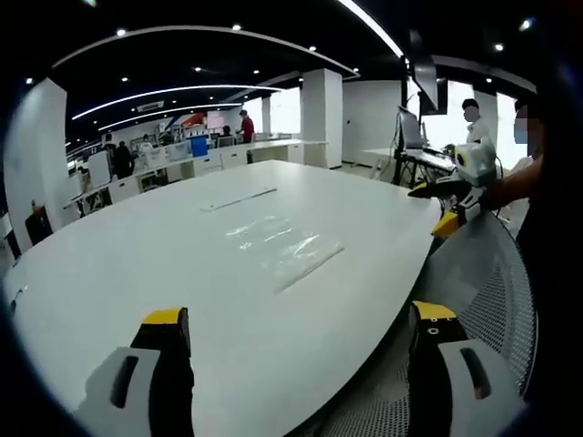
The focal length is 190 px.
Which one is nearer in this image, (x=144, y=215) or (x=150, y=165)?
(x=144, y=215)

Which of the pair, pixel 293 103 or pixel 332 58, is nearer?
pixel 332 58

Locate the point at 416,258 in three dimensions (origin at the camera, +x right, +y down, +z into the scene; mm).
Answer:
(253, 83, 343)

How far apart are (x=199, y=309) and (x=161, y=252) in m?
0.217

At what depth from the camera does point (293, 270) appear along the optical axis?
333 mm

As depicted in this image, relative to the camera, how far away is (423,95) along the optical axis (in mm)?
1264

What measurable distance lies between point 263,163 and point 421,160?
1003 mm

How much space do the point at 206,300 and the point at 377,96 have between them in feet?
16.942

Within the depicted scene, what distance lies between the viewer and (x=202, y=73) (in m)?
3.140

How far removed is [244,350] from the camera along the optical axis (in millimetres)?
191

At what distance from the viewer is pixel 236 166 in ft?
8.021

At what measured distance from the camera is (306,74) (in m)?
3.679

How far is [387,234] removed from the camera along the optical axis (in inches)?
17.06

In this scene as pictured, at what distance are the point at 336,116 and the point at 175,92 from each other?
14.383 ft

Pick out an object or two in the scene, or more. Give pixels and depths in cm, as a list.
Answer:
- thin pale strip (240, 200): 65.3 cm

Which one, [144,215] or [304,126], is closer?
[144,215]

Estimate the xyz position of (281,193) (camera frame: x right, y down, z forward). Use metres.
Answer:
(-0.057, -0.092, 0.710)

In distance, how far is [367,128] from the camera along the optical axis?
13.985 ft
